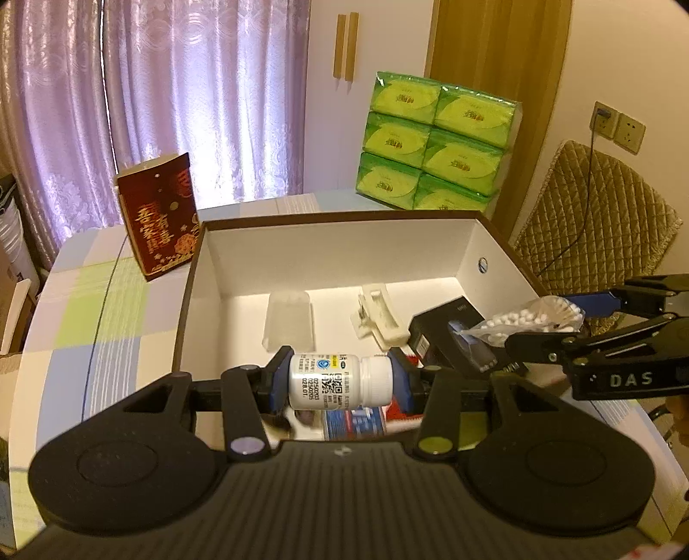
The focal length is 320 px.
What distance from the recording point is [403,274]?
0.433m

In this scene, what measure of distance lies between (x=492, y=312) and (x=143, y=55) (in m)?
1.381

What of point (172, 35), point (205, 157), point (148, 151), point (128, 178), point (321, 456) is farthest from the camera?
point (205, 157)

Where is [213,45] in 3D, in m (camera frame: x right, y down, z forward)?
(-0.496, -0.889, 0.929)

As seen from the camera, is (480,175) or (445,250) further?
(480,175)

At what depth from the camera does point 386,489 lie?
4.8 cm

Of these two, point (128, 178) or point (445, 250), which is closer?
point (128, 178)

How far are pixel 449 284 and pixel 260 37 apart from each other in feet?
3.848

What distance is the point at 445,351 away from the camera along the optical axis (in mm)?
309

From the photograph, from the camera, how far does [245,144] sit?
4.095 feet

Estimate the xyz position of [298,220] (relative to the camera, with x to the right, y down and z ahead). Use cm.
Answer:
(-4.8, -6.0, 34.6)

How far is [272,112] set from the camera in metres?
1.194

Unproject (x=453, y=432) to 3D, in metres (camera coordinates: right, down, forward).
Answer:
(0.025, 0.036, 0.063)

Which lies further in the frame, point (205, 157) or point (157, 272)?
point (205, 157)

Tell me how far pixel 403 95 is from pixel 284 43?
2.817 feet

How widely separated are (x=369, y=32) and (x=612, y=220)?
0.799 m

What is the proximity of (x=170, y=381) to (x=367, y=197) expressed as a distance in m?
0.588

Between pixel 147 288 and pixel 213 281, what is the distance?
0.431 ft

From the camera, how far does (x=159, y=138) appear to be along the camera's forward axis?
42.73 inches

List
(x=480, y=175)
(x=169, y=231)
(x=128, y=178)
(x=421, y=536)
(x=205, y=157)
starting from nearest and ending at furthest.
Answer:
(x=421, y=536)
(x=128, y=178)
(x=169, y=231)
(x=480, y=175)
(x=205, y=157)

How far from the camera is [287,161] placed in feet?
4.457

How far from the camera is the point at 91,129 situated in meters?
0.878

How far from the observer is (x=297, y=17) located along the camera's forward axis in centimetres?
95.7
